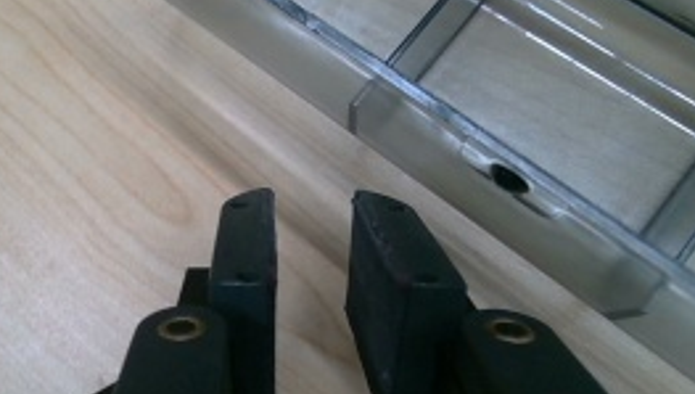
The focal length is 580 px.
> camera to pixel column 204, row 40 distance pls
Roughly 14.1 centimeters.
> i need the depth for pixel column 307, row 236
Roughly 12.8 centimeters.
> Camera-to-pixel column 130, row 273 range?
Roughly 12.5 centimeters.
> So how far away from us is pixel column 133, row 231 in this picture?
Roughly 12.8 centimeters.
